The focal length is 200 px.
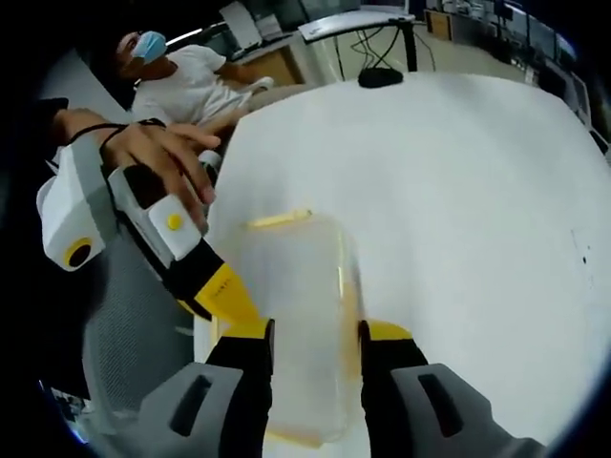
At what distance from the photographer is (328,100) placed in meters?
0.345

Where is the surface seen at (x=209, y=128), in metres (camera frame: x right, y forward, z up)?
(-0.367, 0.575, 0.366)

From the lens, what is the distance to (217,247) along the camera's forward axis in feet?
0.885

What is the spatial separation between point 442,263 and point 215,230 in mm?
304

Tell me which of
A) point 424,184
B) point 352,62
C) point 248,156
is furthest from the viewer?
point 352,62

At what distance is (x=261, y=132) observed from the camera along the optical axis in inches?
14.43

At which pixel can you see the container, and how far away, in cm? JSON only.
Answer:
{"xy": [291, 325], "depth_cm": 19.0}

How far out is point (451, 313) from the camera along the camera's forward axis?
0.145m

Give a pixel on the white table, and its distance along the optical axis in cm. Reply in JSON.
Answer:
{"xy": [459, 191], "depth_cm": 18.8}

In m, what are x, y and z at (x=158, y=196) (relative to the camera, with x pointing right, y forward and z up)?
(-0.098, 0.098, 0.023)

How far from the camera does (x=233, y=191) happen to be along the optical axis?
12.25 inches

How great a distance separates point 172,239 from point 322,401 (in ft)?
0.627

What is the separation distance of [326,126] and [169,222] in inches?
11.64

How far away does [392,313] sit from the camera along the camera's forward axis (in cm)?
16.6

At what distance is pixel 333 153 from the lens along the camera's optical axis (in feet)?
0.892

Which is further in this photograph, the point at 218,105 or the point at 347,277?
the point at 218,105

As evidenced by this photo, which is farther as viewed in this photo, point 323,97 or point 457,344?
point 323,97

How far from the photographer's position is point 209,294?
0.098m

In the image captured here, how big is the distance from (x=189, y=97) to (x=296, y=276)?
754mm
